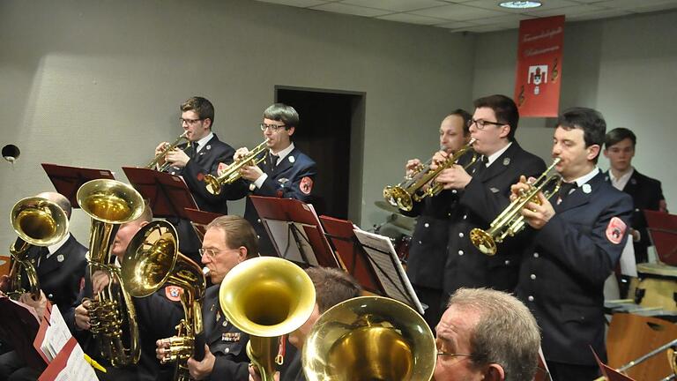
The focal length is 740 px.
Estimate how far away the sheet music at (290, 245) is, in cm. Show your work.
Endpoints: (263, 219), (318, 264)
Real size: about 37.8 cm
Size in pixels = sqrt((318 - 263)^2 + (264 - 219)^2) = 71 px
Distance = focal length * real size / size in pixels = 740 * 37.8 / 71 = 394.0 cm
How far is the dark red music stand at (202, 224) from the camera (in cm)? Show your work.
Endpoints: (184, 208), (206, 228)
Real size: about 16.6 cm
Size in pixels = sqrt((206 - 184)^2 + (228 - 208)^2) = 30 px
Distance = focal length * real size / size in pixels = 740 * 16.6 / 30 = 409.5 cm
